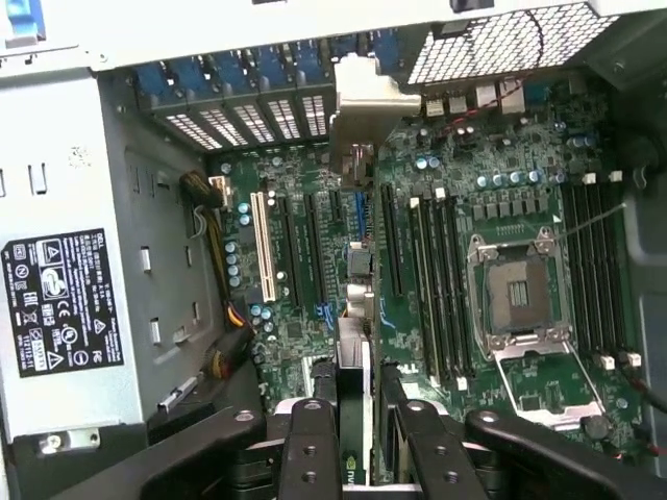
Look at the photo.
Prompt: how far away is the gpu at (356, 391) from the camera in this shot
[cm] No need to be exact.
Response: 13 centimetres

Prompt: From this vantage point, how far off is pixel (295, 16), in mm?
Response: 179 millimetres

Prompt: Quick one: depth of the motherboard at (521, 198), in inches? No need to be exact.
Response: 13 inches

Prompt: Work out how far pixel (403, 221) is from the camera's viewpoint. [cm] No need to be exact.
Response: 33 centimetres

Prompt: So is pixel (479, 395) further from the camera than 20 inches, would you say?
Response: nope

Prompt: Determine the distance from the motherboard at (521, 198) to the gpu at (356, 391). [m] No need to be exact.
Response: 0.26 metres

